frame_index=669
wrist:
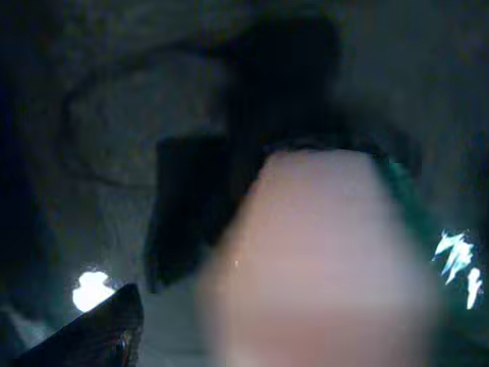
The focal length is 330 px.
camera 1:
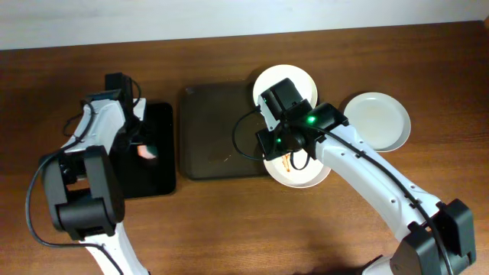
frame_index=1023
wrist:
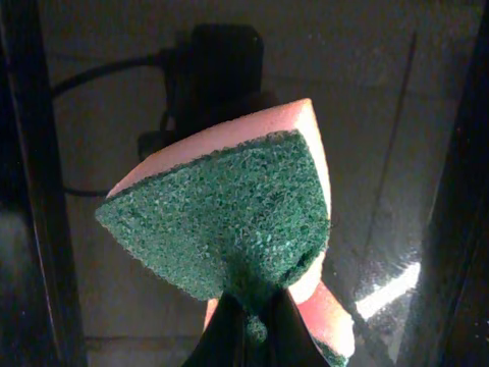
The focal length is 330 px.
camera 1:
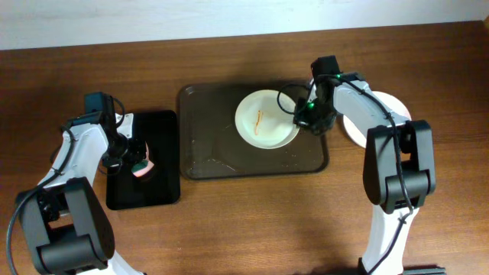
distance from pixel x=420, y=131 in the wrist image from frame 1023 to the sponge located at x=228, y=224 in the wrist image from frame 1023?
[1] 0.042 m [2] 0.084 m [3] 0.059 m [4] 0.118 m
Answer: [2] 0.084 m
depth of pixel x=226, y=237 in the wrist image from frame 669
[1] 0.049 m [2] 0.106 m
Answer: [2] 0.106 m
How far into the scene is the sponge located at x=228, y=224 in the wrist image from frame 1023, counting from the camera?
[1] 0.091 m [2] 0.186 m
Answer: [1] 0.091 m
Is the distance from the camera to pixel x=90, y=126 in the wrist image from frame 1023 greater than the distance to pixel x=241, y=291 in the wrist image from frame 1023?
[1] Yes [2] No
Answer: [1] Yes
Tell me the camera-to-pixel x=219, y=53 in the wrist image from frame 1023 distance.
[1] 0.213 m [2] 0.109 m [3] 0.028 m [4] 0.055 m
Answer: [2] 0.109 m
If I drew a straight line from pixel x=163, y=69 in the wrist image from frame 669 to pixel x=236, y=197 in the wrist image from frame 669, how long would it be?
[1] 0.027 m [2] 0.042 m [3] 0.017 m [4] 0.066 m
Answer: [2] 0.042 m
